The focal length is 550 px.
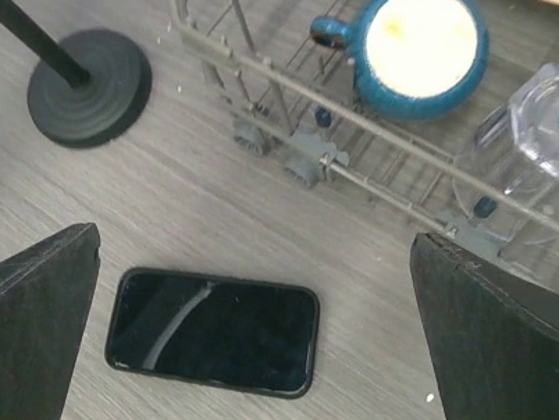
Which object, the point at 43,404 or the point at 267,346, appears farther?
the point at 267,346

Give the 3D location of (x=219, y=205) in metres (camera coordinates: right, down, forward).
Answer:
(-0.047, -0.004, 0.422)

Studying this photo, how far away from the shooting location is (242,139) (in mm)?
417

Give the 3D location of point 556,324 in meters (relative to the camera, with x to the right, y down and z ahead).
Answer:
(0.042, 0.017, 0.085)

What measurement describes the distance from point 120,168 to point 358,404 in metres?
0.256

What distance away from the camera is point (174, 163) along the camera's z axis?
43.9 cm

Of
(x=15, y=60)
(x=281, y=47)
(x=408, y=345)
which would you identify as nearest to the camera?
(x=408, y=345)

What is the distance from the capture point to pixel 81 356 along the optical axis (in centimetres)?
40.6

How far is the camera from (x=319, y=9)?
45.8 cm

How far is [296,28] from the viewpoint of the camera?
456 mm

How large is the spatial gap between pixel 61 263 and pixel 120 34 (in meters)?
0.394

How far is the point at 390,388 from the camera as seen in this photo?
0.368 metres

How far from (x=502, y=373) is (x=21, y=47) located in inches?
20.66

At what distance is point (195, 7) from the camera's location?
18.87 inches

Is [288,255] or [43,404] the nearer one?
[43,404]

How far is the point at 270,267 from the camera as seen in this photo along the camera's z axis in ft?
1.320

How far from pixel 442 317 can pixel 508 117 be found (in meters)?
0.186

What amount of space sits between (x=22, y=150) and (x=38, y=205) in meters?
0.056

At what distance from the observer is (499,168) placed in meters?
0.292

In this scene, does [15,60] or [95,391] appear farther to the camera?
[15,60]

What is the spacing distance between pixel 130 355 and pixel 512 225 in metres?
0.267

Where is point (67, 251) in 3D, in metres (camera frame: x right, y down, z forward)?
(-0.049, 0.010, 0.126)

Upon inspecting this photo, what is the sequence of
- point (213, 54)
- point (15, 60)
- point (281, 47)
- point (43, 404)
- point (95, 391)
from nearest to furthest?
point (43, 404) → point (213, 54) → point (95, 391) → point (281, 47) → point (15, 60)
